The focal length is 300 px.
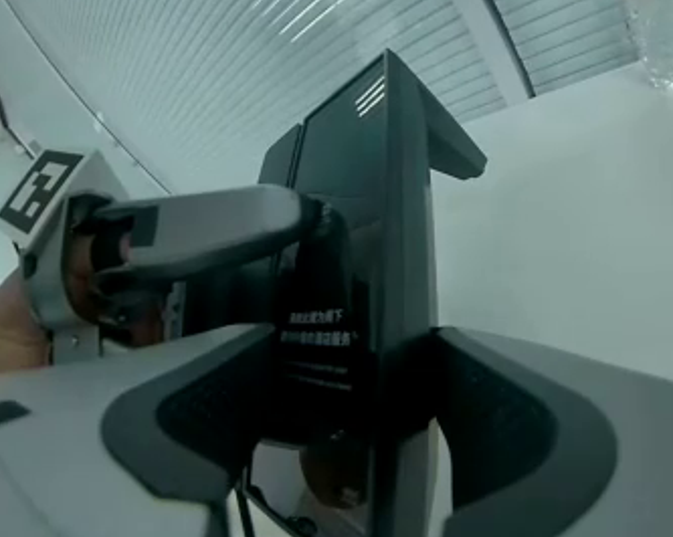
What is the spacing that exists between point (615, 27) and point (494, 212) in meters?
0.282

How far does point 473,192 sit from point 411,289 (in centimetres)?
24.8

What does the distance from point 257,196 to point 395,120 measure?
6.3cm

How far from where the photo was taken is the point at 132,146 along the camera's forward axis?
34.29 inches

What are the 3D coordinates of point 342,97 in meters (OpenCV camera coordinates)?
(0.002, -0.080, 0.128)

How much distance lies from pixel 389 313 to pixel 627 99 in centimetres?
34.8

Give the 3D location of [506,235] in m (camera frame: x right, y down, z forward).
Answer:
(0.155, -0.025, 0.255)

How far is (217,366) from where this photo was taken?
0.295ft

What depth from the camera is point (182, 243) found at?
118mm

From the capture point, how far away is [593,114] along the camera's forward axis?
0.231 meters

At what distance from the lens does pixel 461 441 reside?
0.327ft

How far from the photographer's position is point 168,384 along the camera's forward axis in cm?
7.4

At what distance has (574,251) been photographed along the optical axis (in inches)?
7.98

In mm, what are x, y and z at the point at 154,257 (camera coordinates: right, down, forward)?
(-76, -2, 121)

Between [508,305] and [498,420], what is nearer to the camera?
[498,420]

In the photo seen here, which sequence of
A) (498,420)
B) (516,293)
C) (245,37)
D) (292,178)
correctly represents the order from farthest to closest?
(245,37), (516,293), (292,178), (498,420)

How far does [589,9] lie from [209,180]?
922mm

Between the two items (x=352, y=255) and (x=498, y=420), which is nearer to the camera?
(x=498, y=420)

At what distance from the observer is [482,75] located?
32.8cm

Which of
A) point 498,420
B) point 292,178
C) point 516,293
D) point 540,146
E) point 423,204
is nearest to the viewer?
point 498,420

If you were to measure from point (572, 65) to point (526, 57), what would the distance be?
0.206 feet

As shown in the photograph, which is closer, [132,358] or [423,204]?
[132,358]

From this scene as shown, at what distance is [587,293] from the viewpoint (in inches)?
7.25
